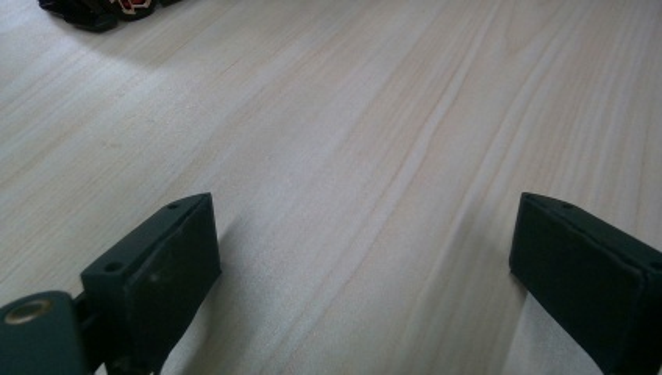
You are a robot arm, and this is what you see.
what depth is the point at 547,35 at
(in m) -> 0.151 m
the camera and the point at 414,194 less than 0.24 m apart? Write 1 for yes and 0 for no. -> 1
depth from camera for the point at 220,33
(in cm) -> 14.8 cm
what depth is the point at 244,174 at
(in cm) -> 11.6 cm
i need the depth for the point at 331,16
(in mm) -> 154 mm
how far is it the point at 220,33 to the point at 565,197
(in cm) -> 15.0 cm
